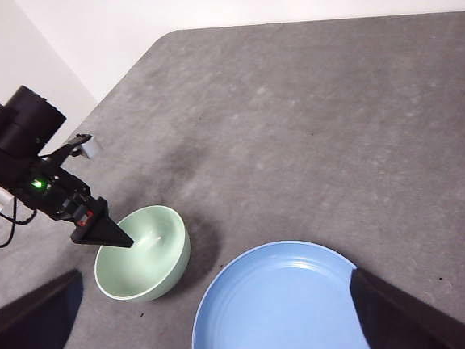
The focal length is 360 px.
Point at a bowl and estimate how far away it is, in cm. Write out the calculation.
Location: (139, 272)
Endpoints: (113, 298), (176, 213)
Size in pixels = √((176 - 113)² + (298 - 213)²) = 106 px
Real size ≈ 13.4 cm
Distance = focal length × real size / size in pixels = 360 × 13.4 / 106 = 45.5 cm
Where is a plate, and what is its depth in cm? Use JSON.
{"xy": [277, 325], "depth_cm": 39.2}
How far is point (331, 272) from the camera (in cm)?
39.7
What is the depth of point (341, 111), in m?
0.545
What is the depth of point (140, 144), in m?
0.712
